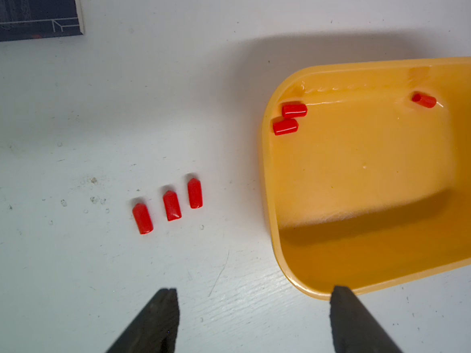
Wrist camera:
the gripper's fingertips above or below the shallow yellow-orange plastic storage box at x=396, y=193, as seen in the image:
below
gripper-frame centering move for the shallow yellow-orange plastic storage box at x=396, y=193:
right 148 millimetres, down 82 millimetres
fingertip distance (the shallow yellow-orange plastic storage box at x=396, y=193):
242 millimetres
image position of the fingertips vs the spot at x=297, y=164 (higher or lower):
lower
